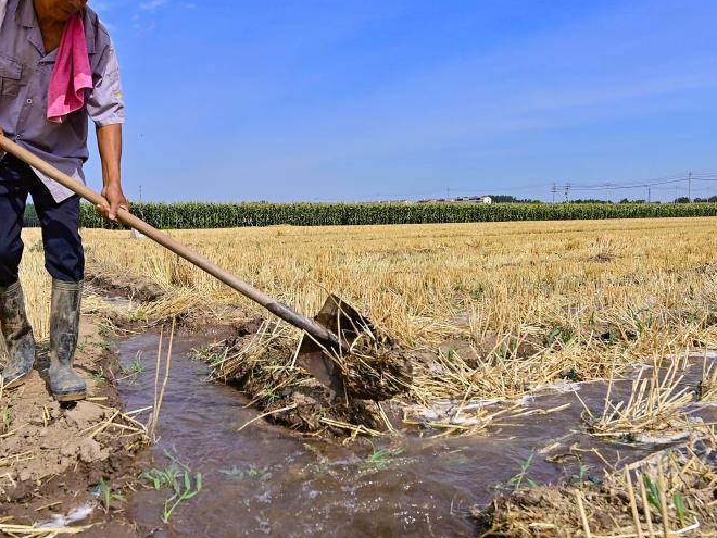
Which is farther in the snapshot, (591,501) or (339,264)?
(339,264)

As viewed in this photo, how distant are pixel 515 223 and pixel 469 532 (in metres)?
33.1

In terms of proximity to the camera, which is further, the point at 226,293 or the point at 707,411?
the point at 226,293

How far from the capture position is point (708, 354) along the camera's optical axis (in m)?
4.63

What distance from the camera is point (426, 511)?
2.22 meters

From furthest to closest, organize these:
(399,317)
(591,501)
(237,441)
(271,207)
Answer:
(271,207), (399,317), (237,441), (591,501)

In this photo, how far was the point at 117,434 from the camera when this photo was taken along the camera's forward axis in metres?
2.61

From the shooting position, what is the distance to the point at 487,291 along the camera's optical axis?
6.99 m

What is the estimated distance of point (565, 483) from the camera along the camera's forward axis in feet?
8.05

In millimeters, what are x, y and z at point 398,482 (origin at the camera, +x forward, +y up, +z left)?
(2451, -843, -146)

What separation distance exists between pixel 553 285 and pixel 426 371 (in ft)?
14.2

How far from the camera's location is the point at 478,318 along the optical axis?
486 centimetres

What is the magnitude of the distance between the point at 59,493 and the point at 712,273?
8961 millimetres

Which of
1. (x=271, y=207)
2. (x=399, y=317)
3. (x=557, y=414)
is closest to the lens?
(x=557, y=414)

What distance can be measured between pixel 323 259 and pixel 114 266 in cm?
354

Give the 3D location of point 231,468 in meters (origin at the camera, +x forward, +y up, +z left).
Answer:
(2.51, -0.84, 0.54)

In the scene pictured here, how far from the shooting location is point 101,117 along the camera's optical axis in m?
3.13

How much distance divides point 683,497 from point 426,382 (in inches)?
65.7

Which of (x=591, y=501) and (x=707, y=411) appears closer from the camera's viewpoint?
(x=591, y=501)

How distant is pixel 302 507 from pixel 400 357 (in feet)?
4.08

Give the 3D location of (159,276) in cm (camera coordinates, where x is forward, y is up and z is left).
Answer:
(776, -10, 264)

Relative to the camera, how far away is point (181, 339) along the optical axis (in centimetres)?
520

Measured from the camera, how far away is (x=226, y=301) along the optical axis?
20.7 feet
